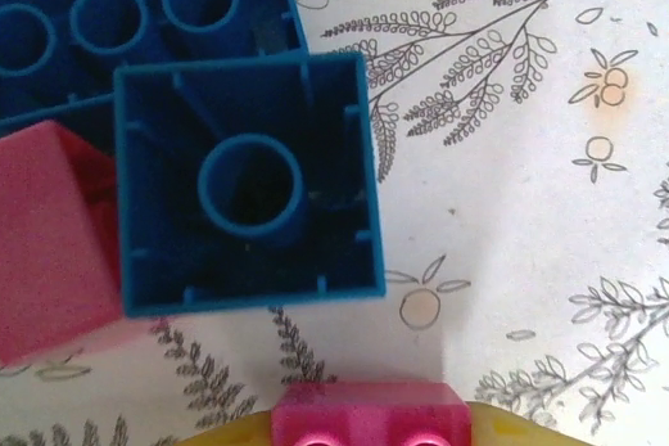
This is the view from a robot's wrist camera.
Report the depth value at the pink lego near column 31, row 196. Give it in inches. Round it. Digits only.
3

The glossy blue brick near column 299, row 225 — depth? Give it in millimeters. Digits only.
68

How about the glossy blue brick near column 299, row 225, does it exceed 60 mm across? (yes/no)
No

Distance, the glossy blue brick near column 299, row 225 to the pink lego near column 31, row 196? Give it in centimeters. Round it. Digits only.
4

